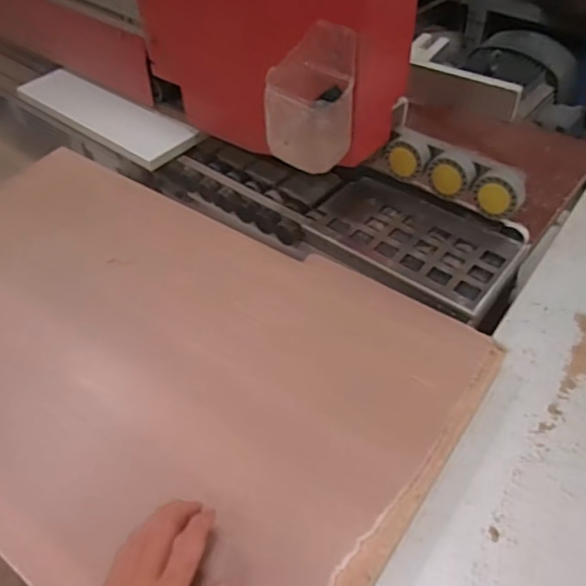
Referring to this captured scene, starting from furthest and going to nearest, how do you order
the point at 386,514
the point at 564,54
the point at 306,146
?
the point at 564,54
the point at 306,146
the point at 386,514

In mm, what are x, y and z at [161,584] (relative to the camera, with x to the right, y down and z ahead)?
(-100, 221, 429)

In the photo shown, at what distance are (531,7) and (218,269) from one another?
76.74 inches

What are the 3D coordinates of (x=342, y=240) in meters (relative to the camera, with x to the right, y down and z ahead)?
(0.064, -0.067, 0.734)

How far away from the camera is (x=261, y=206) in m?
0.775

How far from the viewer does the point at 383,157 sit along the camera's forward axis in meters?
0.752

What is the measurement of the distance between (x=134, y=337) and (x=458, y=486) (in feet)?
1.347

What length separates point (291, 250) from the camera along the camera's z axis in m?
0.743

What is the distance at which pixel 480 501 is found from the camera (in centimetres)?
54.7

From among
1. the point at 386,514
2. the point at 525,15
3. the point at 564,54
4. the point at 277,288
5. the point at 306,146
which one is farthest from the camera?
the point at 525,15

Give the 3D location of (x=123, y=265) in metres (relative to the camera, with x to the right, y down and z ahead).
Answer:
(-0.221, -0.036, 0.739)

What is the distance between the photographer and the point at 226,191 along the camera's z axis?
79.7 centimetres

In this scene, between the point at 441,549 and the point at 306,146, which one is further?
the point at 306,146

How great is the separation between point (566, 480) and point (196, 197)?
0.605m

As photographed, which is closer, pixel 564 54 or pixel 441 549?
pixel 441 549

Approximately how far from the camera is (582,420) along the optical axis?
600mm

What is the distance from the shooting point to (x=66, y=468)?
61.2 cm

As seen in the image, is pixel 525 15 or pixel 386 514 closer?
pixel 386 514

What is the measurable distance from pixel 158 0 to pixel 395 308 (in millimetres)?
496

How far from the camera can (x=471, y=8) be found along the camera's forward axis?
7.111ft

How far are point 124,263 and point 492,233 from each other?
0.476m

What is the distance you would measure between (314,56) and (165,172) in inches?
12.75

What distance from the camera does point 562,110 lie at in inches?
46.46
